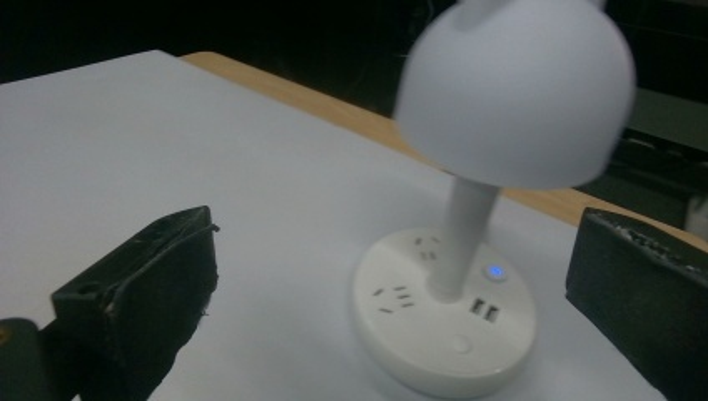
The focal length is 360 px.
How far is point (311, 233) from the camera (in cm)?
30.6
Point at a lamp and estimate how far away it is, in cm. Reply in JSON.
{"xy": [516, 89], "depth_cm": 12.3}
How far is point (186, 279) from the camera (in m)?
0.07
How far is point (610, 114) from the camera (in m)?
0.13
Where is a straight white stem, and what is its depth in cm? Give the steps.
Position in the image: (470, 204)
Opposite edges: (442, 236), (476, 246)
Span in the image = sqrt((476 - 442)^2 + (246 - 236)^2) = 35 px
Physical span ≈ 1.8 cm
Depth = focal length * physical span / span in the image = 360 * 1.8 / 35 = 18.5 cm
